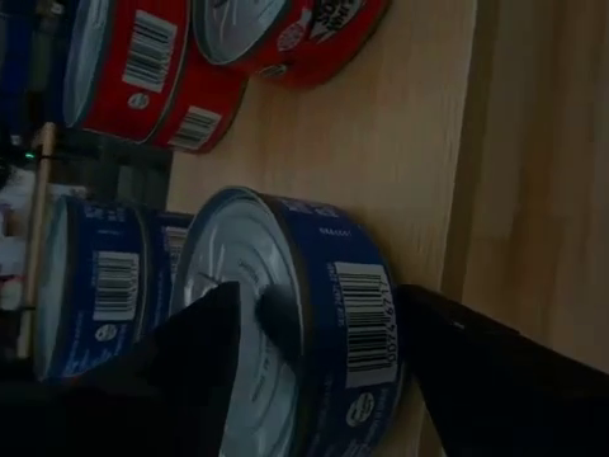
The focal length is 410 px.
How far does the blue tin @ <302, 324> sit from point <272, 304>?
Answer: I'd say 1.2 centimetres.
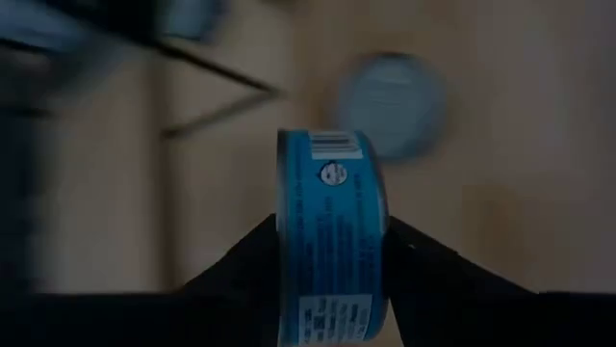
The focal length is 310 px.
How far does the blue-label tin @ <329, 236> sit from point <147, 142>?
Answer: I'd say 49.6 centimetres.
